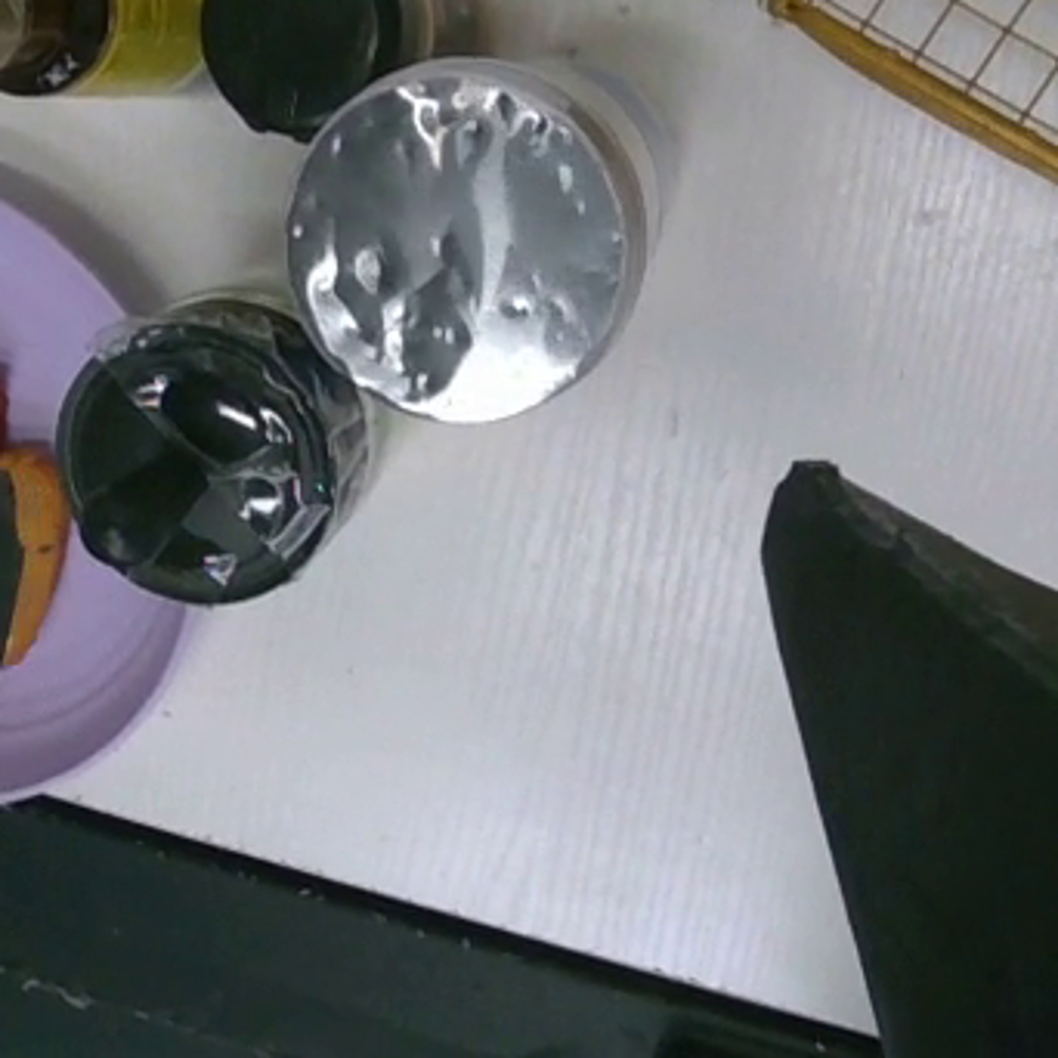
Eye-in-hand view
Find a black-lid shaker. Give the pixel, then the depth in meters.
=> (205, 450), 0.27 metres
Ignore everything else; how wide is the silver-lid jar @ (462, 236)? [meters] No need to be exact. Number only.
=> 0.06
